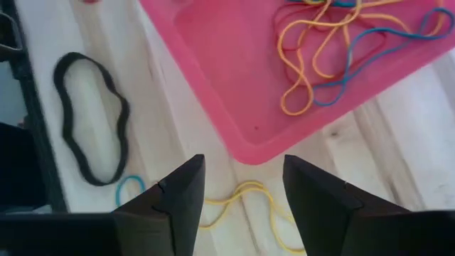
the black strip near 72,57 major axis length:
14.2 centimetres
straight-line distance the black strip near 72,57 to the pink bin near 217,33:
16.1 centimetres
